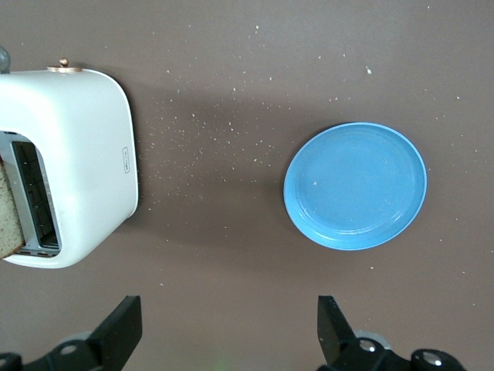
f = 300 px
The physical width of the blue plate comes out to 0.198m.
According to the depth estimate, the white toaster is 0.316m from the camera.
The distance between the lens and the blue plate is 0.441m.
